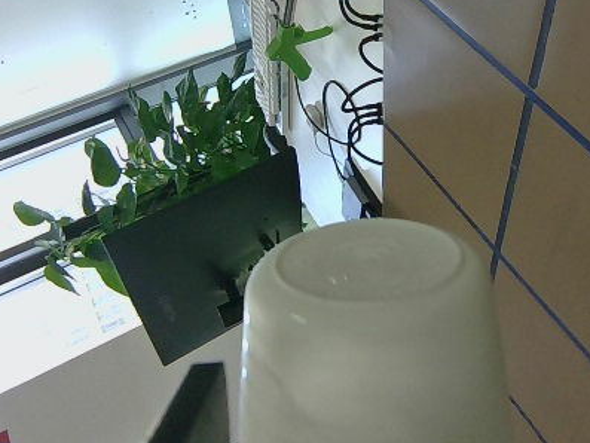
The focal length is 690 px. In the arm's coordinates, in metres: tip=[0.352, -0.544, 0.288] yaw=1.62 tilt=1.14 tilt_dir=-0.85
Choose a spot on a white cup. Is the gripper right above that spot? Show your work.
White cup: pixel (375, 378)
Going straight down, the gripper lands at: (434, 373)
Error right in the image ≈ 0.005 m, ignoring height (the point only appears left of the landing spot because of the viewpoint)
Error up in the image ≈ 0.023 m
Image right, in the arm's axes = (cos(yaw), sin(yaw)) = (cos(1.62), sin(1.62)) = (-0.049, 0.999)
Image up, in the arm's axes = (-sin(yaw), cos(yaw)) = (-0.999, -0.049)
Move = error right × image right + error up × image up = 0.005 × (-0.049, 0.999) + 0.023 × (-0.999, -0.049) = (-0.023, 0.004) m
New position = tip + move = (0.352, -0.544) + (-0.023, 0.004) = (0.329, -0.540) m
Length of the move = √((-0.023)² + 0.004²) = 0.023 m
Lined up (within 0.02 m)? 0.023 ≥ 0.02, so no
